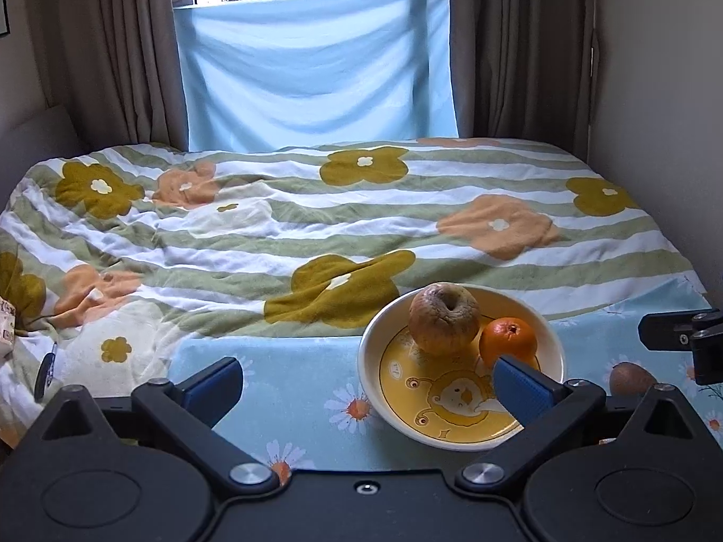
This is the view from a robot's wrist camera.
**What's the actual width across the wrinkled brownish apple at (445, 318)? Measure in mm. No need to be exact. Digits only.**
68

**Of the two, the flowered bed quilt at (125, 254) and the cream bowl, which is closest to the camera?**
cream bowl

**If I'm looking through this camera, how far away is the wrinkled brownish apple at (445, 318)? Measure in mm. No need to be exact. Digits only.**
350

